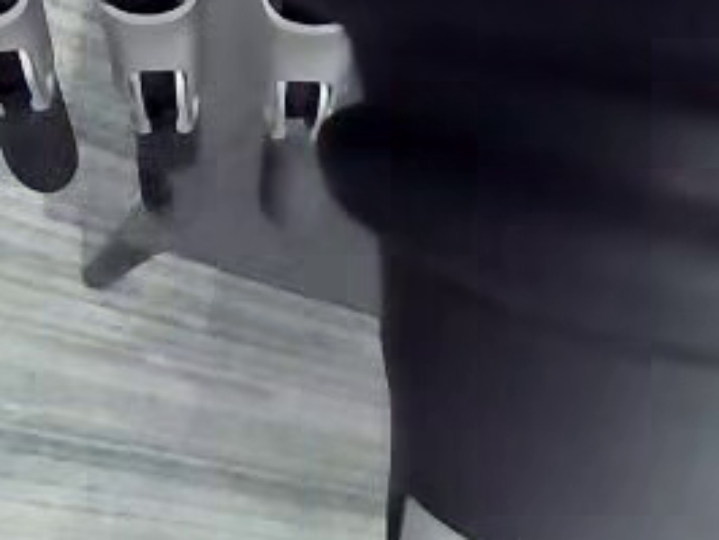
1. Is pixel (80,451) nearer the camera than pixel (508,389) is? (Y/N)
N.
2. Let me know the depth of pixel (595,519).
About 0.067m.
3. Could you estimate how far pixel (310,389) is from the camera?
About 0.707m.
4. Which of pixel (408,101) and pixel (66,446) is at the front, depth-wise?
Pixel (408,101).
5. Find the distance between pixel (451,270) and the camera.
About 0.064m.
